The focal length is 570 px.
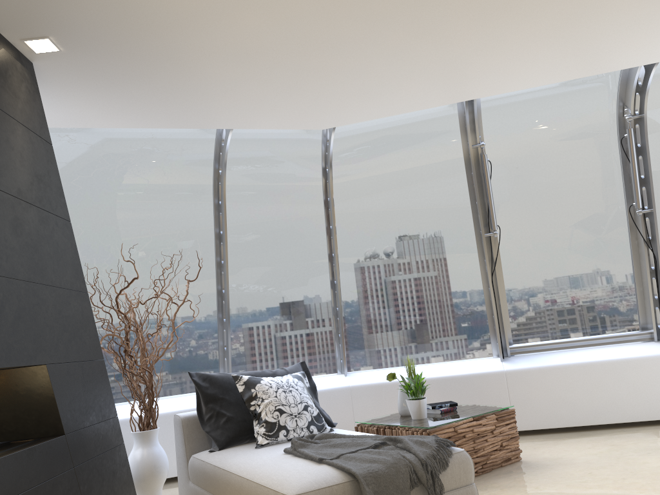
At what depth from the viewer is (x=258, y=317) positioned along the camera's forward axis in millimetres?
6034

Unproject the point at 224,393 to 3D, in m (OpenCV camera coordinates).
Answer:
(-0.78, 1.08, 4.21)

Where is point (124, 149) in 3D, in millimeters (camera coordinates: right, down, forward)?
(-1893, -900, 5270)

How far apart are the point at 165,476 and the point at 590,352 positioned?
4070 mm

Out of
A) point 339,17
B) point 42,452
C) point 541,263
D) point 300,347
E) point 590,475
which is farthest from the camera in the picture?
point 300,347

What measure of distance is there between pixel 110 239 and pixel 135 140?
984mm

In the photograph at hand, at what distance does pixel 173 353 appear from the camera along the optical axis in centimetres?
577

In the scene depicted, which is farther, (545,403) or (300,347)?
(300,347)

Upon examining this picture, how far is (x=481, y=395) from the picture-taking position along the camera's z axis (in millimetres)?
5565

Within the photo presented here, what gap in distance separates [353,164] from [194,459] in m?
3.31

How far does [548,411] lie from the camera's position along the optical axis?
5.41 m

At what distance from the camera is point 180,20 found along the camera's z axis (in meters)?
3.10

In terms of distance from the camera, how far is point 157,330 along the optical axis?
462 centimetres

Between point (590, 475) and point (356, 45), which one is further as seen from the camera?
point (590, 475)

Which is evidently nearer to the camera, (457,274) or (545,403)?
(545,403)

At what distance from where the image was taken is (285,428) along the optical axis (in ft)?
12.9

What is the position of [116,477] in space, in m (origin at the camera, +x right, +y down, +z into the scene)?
(-1.44, 1.55, 3.85)

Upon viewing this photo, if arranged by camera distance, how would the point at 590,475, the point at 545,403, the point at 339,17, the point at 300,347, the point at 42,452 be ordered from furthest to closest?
the point at 300,347
the point at 545,403
the point at 590,475
the point at 339,17
the point at 42,452

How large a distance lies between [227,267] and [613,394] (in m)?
3.83

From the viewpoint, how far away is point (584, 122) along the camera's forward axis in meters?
5.52

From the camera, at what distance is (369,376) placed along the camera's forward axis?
600 centimetres

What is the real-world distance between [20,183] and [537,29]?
3.21 m

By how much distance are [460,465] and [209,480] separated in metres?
1.62
